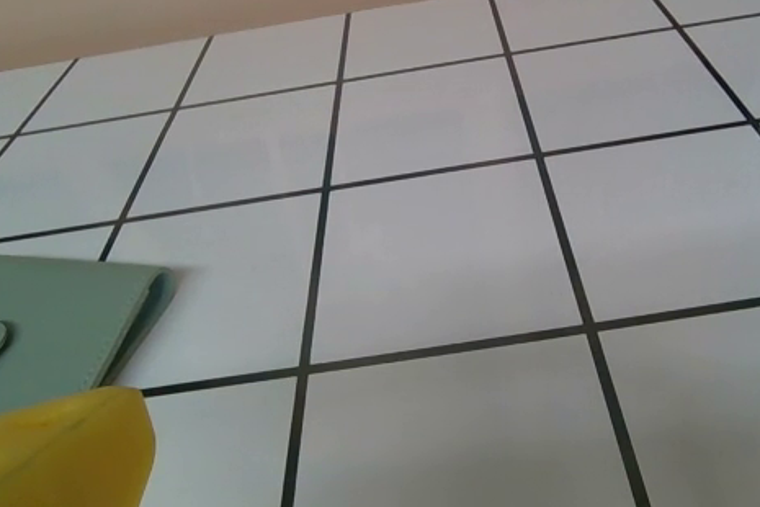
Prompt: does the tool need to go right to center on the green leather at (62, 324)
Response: nope

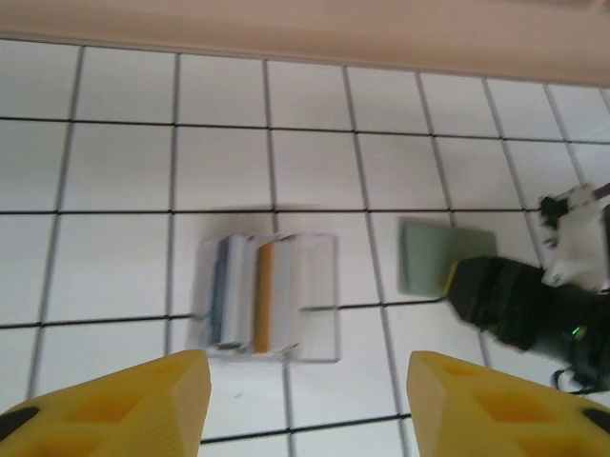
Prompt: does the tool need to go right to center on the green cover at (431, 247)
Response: yep

